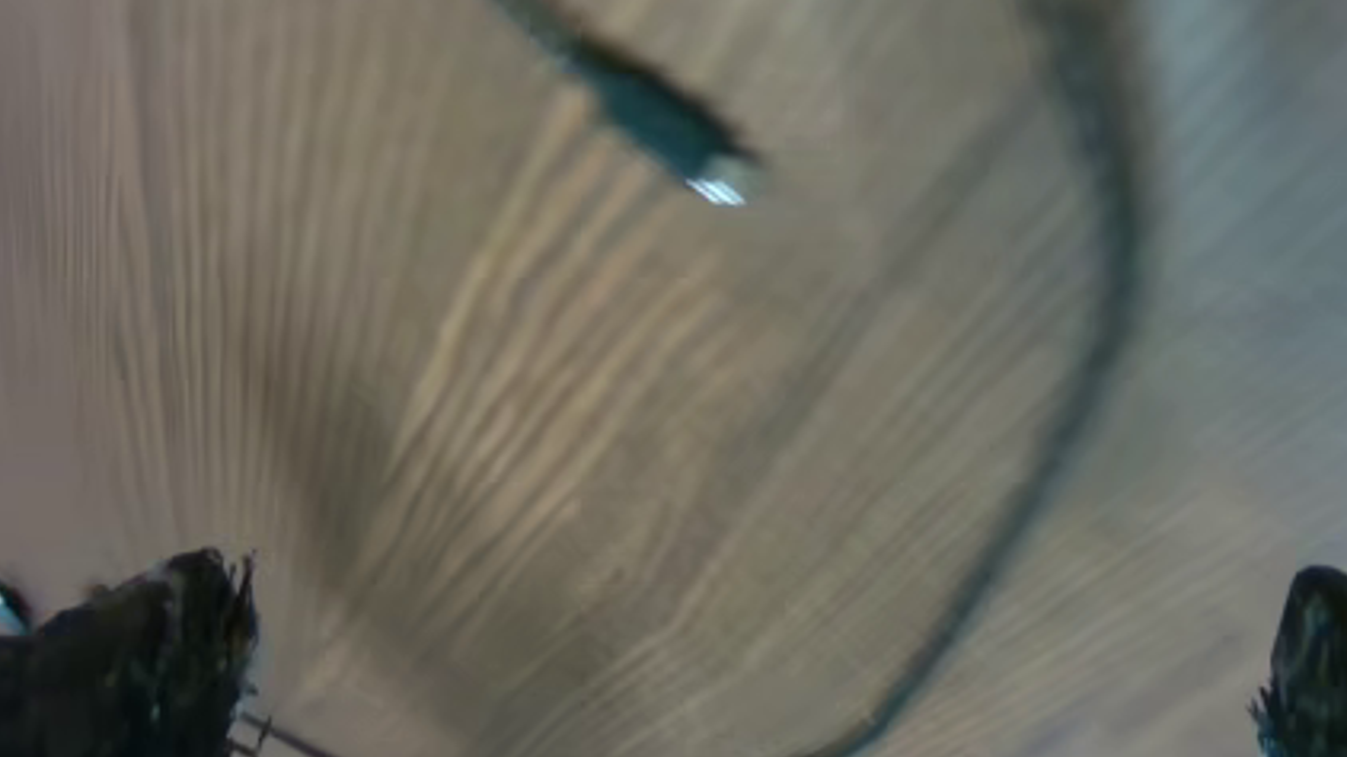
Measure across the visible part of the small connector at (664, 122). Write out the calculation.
True size ≈ 4.4 cm
Opposite edges: (575, 50), (754, 194)
Size in the image = √((754 - 575)² + (194 - 50)²) = 230 px
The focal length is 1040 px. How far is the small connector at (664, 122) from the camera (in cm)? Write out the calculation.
Distance from the camera = focal length × true size / size in the image = 1040 × 4.4 / 230 = 19.9 cm
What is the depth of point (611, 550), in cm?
27.0
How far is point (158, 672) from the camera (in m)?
0.080
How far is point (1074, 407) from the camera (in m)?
0.177
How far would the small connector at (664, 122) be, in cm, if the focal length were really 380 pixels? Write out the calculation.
Distance from the camera = focal length × true size / size in the image = 380 × 4.4 / 230 = 7.3 cm
